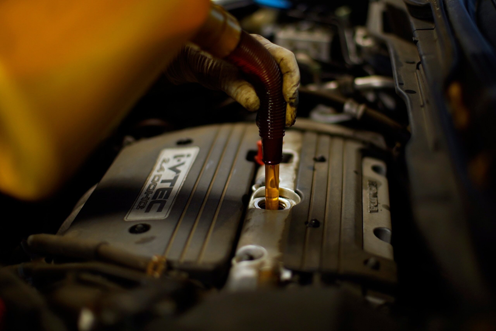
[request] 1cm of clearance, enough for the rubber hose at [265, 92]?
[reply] no
